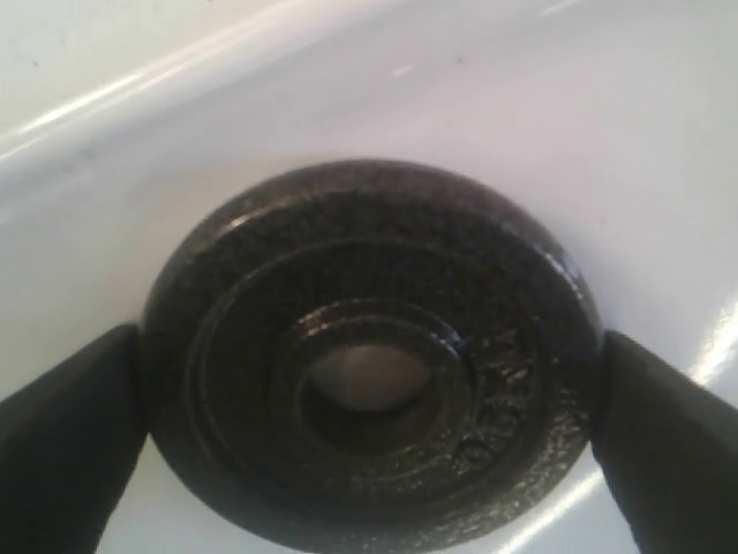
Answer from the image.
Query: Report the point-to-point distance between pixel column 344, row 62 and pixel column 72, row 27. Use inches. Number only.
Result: 2
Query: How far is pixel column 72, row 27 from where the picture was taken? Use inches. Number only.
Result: 4
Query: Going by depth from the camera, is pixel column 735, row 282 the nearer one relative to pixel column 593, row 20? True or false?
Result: False
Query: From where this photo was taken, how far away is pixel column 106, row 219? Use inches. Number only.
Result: 5
